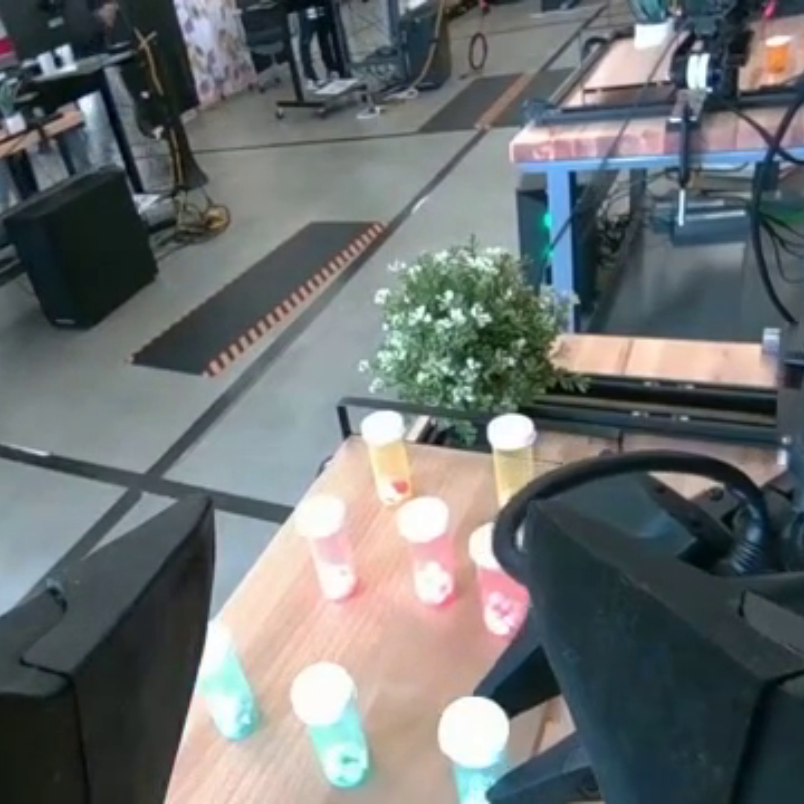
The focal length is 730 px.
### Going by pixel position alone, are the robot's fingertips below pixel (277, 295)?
Yes.

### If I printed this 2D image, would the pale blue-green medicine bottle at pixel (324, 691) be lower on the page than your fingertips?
Yes.

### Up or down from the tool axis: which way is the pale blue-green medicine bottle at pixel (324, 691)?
Shift down.

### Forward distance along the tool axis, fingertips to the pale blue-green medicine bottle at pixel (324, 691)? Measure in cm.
Roughly 15.6 cm.

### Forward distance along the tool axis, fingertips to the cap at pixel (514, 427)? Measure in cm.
Roughly 31.1 cm.

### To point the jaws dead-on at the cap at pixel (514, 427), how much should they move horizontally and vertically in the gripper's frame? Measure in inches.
The gripper should go 4.3 in right and 4.1 in down.

